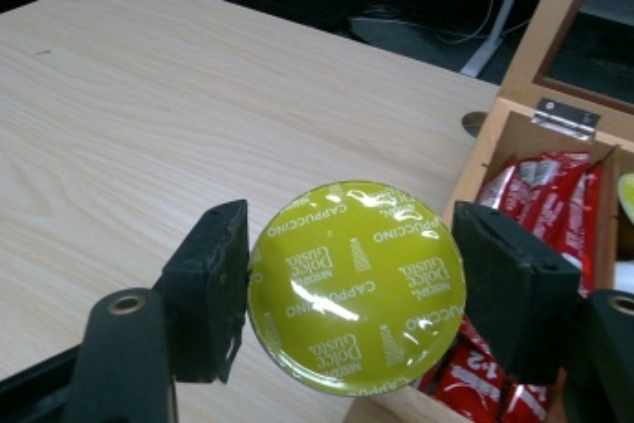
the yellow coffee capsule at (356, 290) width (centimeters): 4
